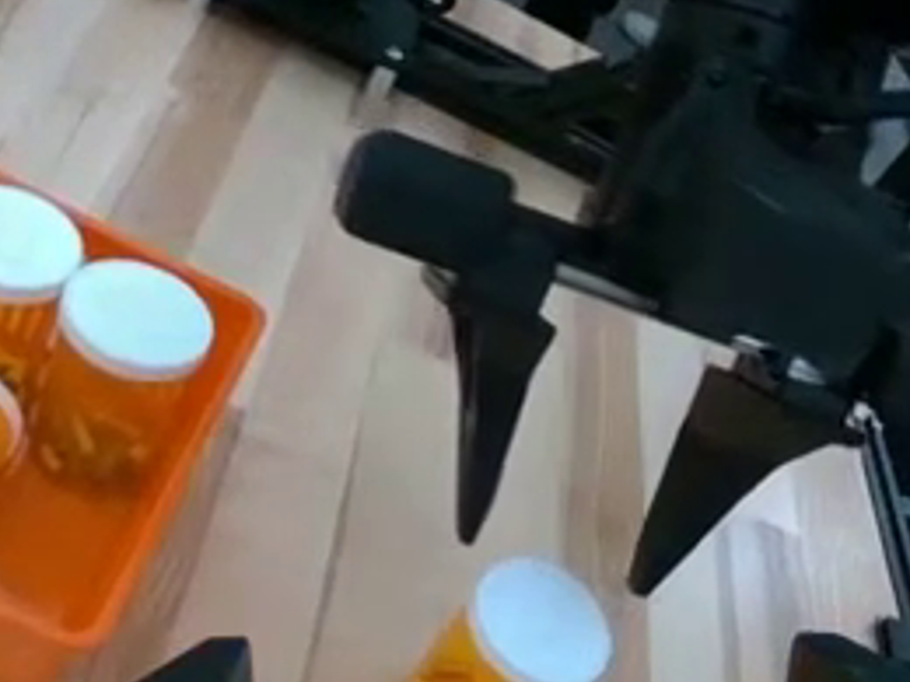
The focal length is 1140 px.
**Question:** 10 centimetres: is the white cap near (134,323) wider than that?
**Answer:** no

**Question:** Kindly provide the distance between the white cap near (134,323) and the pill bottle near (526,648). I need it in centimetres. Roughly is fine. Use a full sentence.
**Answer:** The Euclidean distance from the white cap near (134,323) to the pill bottle near (526,648) measures 15 centimetres.

